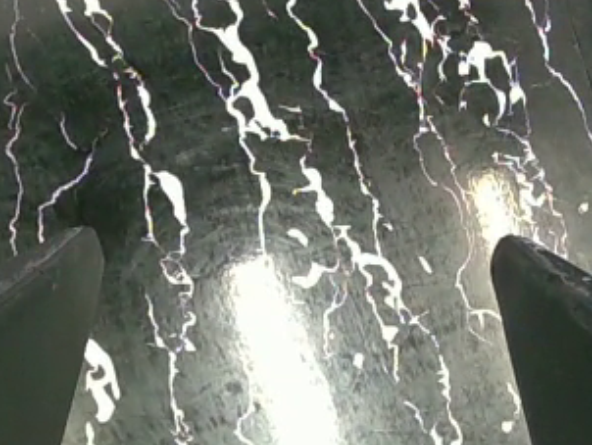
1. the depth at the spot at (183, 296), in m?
0.362 metres
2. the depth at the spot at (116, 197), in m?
0.355 metres
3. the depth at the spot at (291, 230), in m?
0.377 metres
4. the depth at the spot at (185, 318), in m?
0.362 metres
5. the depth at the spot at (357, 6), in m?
0.390 metres
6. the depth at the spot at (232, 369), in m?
0.368 metres
